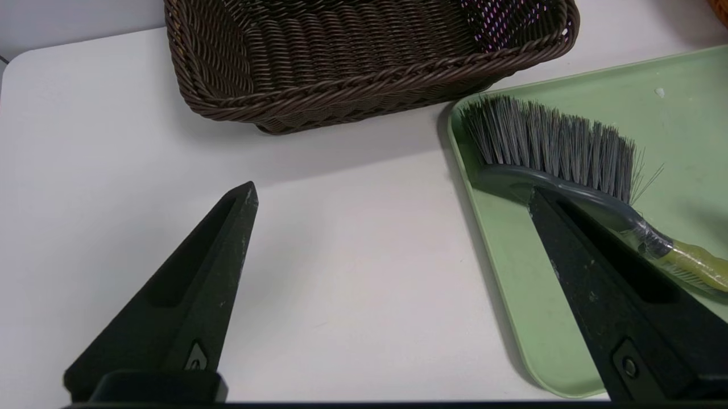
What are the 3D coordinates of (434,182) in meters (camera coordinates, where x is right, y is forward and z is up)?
(0.065, 0.337, 0.022)

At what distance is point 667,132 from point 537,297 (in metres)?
0.21

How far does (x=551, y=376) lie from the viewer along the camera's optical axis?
281 mm

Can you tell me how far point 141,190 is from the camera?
0.34 m

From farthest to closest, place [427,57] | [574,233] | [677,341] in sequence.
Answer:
[427,57] > [574,233] > [677,341]

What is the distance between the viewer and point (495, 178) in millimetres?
306

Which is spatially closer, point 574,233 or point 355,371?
point 574,233

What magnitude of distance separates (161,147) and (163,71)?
3.54 inches

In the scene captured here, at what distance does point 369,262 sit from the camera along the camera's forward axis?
12.35 inches

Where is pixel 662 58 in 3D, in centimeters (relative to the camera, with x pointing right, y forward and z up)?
(29.9, 36.2, 14.8)

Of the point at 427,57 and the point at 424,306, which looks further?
the point at 427,57

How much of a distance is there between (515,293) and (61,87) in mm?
486

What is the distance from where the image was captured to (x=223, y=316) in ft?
0.30

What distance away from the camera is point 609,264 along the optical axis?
0.279ft

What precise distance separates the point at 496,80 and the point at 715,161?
0.711 feet

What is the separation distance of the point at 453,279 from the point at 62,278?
1.098 feet

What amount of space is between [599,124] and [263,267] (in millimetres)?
306

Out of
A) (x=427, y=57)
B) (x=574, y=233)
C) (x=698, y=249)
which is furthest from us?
(x=427, y=57)

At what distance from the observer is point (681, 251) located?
0.28 meters

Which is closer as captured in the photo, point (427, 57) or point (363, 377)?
point (363, 377)

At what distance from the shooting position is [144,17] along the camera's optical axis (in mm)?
386

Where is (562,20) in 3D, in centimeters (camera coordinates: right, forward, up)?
(14.8, 27.1, 14.0)

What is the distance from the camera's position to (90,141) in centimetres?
35.5
